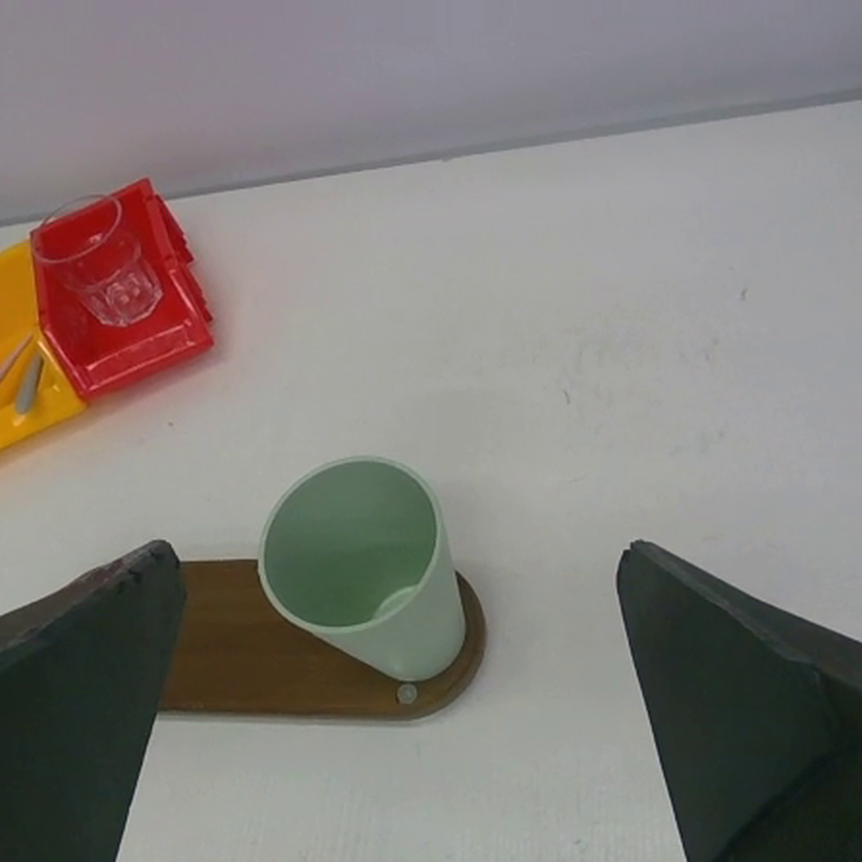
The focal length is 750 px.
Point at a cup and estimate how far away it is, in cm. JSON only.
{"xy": [355, 560], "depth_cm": 40.6}
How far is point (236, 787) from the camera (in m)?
0.444
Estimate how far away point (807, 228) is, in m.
0.555
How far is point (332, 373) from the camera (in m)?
0.599
